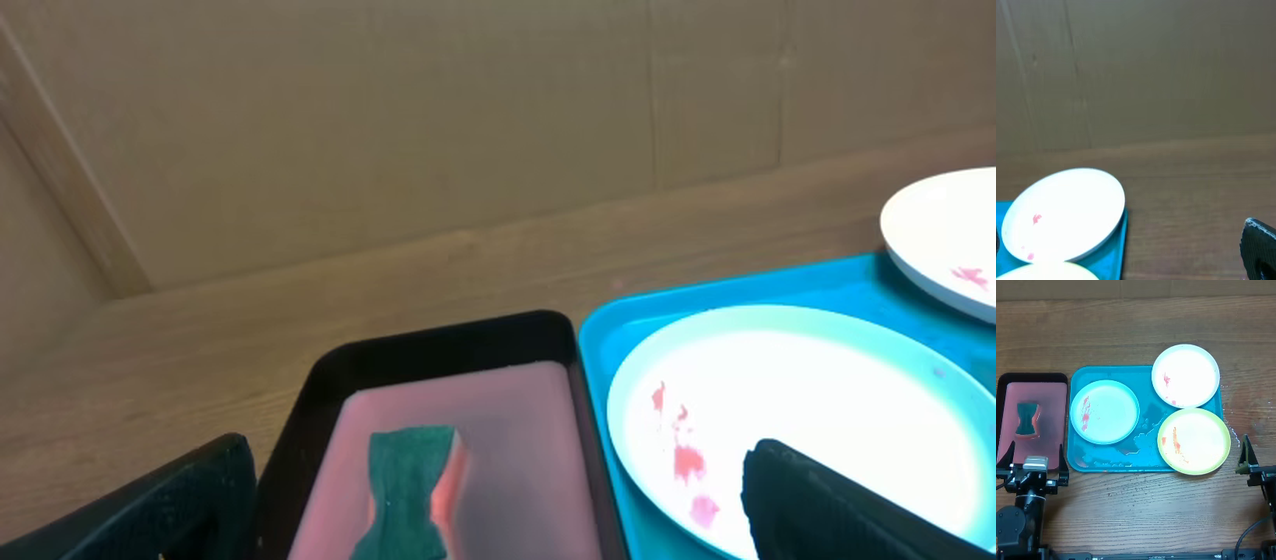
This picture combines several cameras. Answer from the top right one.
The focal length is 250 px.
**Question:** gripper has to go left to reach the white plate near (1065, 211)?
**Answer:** yep

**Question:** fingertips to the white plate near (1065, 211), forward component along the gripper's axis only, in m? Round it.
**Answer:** approximately 0.25 m

